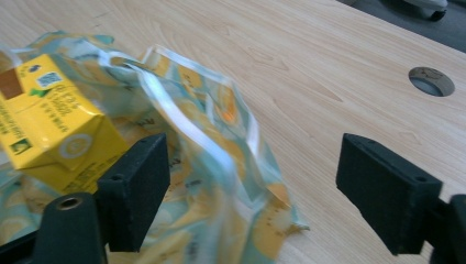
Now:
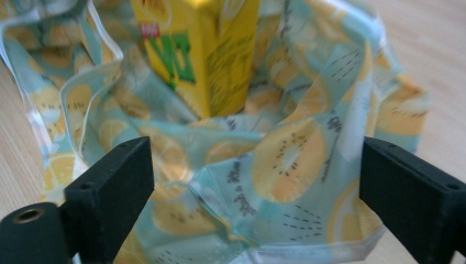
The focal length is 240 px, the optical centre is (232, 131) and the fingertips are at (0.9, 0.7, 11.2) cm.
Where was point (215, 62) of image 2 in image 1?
[82, 185]
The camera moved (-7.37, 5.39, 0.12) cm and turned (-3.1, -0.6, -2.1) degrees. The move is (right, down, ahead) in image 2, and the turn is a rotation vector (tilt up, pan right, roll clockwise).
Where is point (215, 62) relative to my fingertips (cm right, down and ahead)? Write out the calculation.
Match in image 1: (82, 185)
Lens distortion: small
With the camera's turn undone = (82, 185) rotated by (3.1, 0.6, 2.1) degrees = (85, 166)
Shift in x = 85 - 215 = -130 px
Pixels from centre = 85 - 232 = -147 px
Depth = (focal length × move right - pixels from centre × move ahead) / shift = (240 × (-7.37) - (-147) × 0.12) / (-130) = (-1768.8 - (-17.64)) / (-130) = -1751.16 / (-130) = 13.5 cm
Right of the camera = (x - centre x) × depth / focal length = (215 - 232) × 13.5 / 240 = -1.0 cm
Down from the camera = (y - centre y) × depth / focal length = (62 - 131) × 13.5 / 240 = -3.9 cm
Offset = (right, down, depth) - fingertips = (-1.0, -3.9, 13.5) - (0.9, 0.7, 11.2) = (-1.9, -4.6, 2.3) cm
Between the fingers? no
